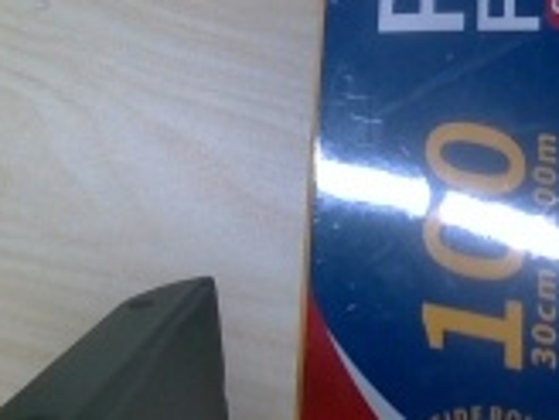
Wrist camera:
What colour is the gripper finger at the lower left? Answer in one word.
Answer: Grey
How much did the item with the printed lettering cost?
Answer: Can't tell from the photo.
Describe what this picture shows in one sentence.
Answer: A shiny printed box, mostly blue with some red, lies on a pale wood-grain surface, with a dark gripper finger at the lower left.
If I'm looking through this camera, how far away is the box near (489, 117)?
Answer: 4 inches
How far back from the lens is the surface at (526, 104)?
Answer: 4 inches
